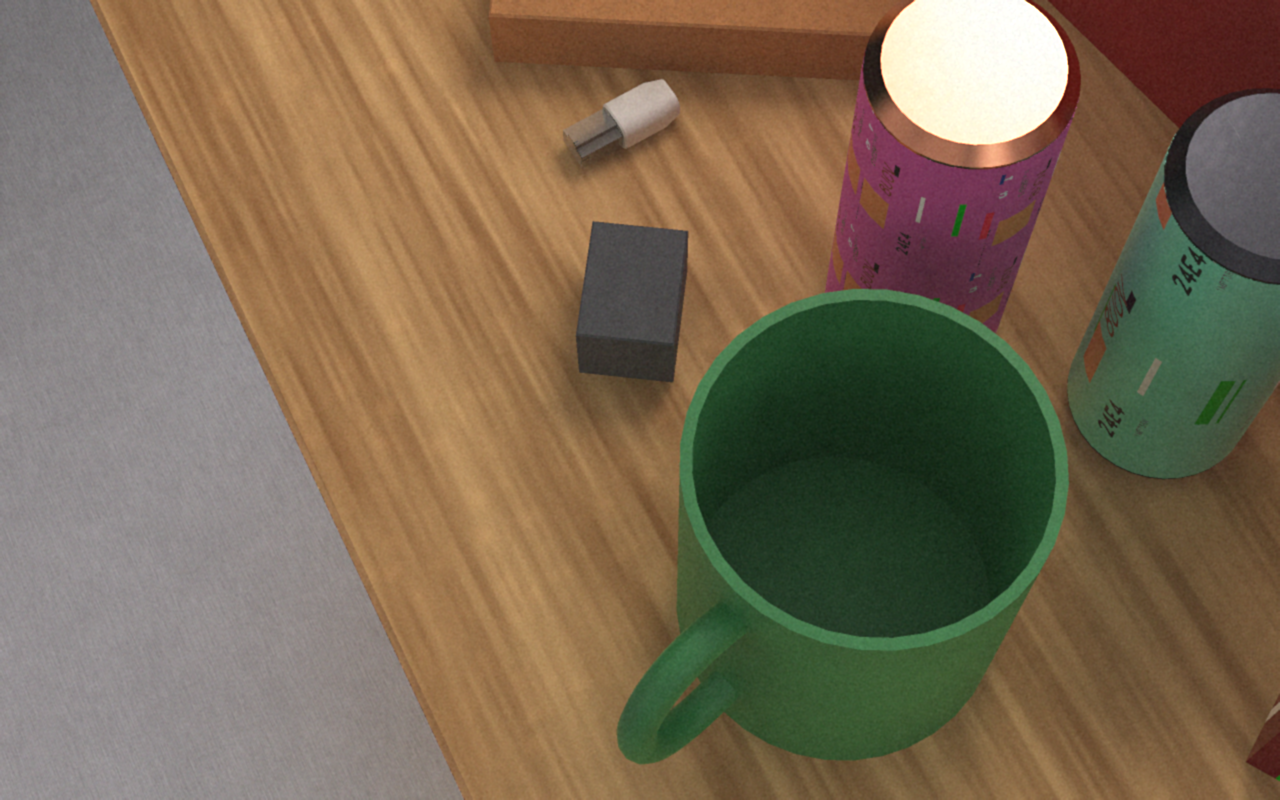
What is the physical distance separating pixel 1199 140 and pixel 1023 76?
44 mm

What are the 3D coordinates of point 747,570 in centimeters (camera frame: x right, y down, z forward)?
(3.1, 4.9, 57.3)

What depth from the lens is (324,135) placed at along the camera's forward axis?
2.087ft

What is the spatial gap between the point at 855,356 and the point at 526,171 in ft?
0.505

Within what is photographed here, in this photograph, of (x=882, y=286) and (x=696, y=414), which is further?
(x=882, y=286)

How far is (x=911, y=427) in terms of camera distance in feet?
1.820

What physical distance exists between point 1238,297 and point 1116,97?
0.579 ft

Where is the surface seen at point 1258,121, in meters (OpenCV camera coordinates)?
(0.147, -0.066, 0.480)

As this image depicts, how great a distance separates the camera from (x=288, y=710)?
4.994ft

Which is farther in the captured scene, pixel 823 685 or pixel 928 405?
pixel 928 405

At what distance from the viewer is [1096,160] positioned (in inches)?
24.79

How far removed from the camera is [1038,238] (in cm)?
61.9

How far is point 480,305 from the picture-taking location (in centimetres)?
61.2

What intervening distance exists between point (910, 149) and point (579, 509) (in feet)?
0.526

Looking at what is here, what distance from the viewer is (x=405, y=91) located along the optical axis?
0.642m

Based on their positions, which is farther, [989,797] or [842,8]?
[842,8]

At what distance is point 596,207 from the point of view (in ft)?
2.050
